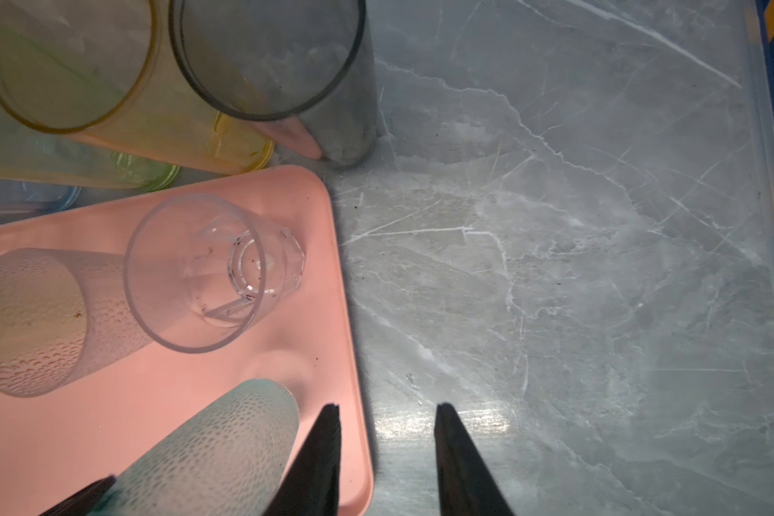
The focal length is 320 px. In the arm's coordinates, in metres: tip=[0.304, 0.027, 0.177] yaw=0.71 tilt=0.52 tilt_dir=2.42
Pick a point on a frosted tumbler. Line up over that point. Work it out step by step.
Frosted tumbler: at (49, 325)
Where the gripper would land: (412, 317)
Gap right in the picture ≈ -0.199 m
Gap up in the picture ≈ 0.009 m, ignoring height (the point only appears below the landing spot because of the viewpoint)
Picture right, in the arm's axes = (cos(yaw), sin(yaw)) = (cos(0.71), sin(0.71)) = (0.758, 0.652)
Picture up, in the arm's axes = (-sin(yaw), cos(yaw)) = (-0.652, 0.758)
Move = gap right * picture right + gap up * picture up = -0.199 * (0.758, 0.652) + 0.009 * (-0.652, 0.758) = (-0.157, -0.123) m
New position = tip + move = (0.304, 0.027) + (-0.157, -0.123) = (0.147, -0.096) m
Length of the move = sqrt((-0.157)^2 + (-0.123)^2) = 0.199 m
Lined up already (within 0.02 m)? 0.199 >= 0.02, so no
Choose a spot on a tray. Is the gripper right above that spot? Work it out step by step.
Tray: at (27, 448)
Where the gripper would land: (412, 317)
Gap right in the picture ≈ -0.337 m
Gap up in the picture ≈ -0.113 m
Picture right, in the arm's axes = (cos(yaw), sin(yaw)) = (cos(0.71), sin(0.71)) = (0.758, 0.652)
Picture up, in the arm's axes = (-sin(yaw), cos(yaw)) = (-0.652, 0.758)
Move = gap right * picture right + gap up * picture up = -0.337 * (0.758, 0.652) + (-0.113) * (-0.652, 0.758) = (-0.182, -0.305) m
New position = tip + move = (0.304, 0.027) + (-0.182, -0.305) = (0.122, -0.278) m
Length of the move = sqrt((-0.182)^2 + (-0.305)^2) = 0.355 m
Lined up (within 0.02 m)? 0.355 >= 0.02, so no
